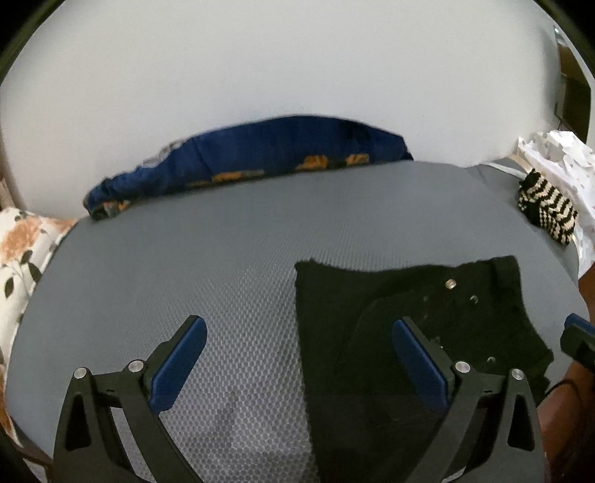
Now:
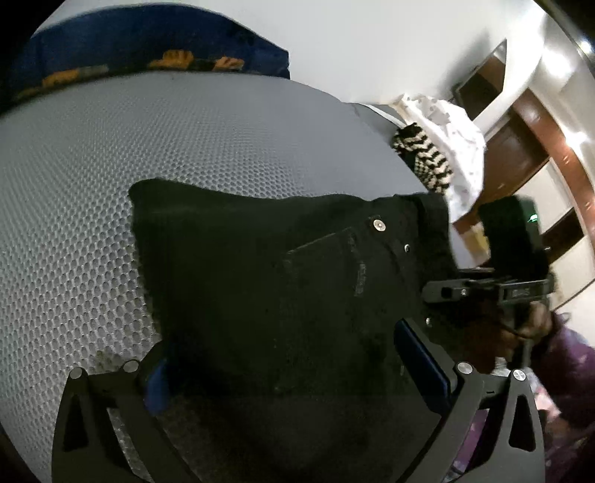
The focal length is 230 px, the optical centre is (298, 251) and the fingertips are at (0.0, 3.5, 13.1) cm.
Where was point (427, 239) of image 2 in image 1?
[500, 294]
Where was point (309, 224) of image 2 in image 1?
[396, 286]
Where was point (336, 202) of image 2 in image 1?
[421, 271]
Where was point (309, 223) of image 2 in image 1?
[396, 285]
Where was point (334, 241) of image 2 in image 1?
[411, 297]
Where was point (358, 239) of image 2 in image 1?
[432, 295]
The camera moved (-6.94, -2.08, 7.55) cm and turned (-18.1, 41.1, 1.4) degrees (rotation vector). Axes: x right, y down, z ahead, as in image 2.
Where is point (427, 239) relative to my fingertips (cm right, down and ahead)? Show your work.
In image 1: (500, 294)
Lens distortion: too large to triangulate
Depth ≈ 18.4 cm
Right of the camera ≈ 11.7 cm
Down from the camera ≈ -1.0 cm
From the fingertips = (right, down, depth) - fingertips = (11.7, -1.0, 18.4) - (0.0, 3.5, 13.1) = (11.7, -4.5, 5.3) cm
If I closed now, would that point be between the fingertips? no
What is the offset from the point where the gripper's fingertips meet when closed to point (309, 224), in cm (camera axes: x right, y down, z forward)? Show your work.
In image 1: (396, 286)
Lens distortion: too large to triangulate
Depth ≈ 13.1 cm
Right of the camera = (x - centre x) * depth / focal length = (309 - 298) * 13.1 / 230 = 0.6 cm
Down from the camera = (y - centre y) * depth / focal length = (224 - 251) * 13.1 / 230 = -1.5 cm
From the fingertips = (right, down, depth) - fingertips = (0.6, -1.5, 13.1) - (0.0, 3.5, 13.1) = (0.6, -5.0, 0.0) cm
If I closed now, would that point be between the fingertips? no
